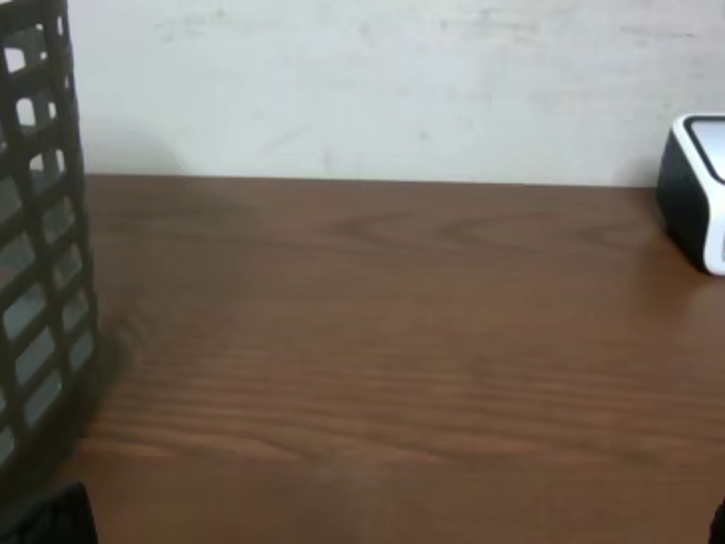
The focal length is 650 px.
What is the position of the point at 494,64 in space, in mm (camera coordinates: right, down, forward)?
(113, -175, 546)

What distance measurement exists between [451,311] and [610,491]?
6.32 inches

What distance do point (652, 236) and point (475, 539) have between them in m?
0.33

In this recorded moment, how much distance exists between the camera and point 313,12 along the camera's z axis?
53.4 cm

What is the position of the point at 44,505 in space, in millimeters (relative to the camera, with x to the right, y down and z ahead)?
(-42, 31, 88)

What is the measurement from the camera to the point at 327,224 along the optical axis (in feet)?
1.75

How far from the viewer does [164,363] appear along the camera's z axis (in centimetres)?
38.4

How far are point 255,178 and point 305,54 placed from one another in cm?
12.4

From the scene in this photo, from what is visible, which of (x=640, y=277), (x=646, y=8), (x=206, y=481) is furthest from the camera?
(x=646, y=8)

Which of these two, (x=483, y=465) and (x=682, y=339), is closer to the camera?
(x=483, y=465)

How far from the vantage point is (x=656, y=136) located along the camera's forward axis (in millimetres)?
568

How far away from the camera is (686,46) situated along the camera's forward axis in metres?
0.53

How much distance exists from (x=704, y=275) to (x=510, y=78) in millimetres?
228

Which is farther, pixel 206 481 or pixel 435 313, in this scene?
pixel 435 313

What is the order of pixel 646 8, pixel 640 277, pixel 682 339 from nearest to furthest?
pixel 682 339 → pixel 640 277 → pixel 646 8

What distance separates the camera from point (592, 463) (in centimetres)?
31.3

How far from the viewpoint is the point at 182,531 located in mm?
285

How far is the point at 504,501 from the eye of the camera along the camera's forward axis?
29.4 centimetres

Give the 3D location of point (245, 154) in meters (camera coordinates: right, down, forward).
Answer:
(-0.105, -0.107, 0.598)

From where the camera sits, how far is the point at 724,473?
305 millimetres

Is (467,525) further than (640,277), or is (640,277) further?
(640,277)

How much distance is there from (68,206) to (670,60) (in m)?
0.48

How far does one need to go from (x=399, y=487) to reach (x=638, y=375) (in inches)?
6.46
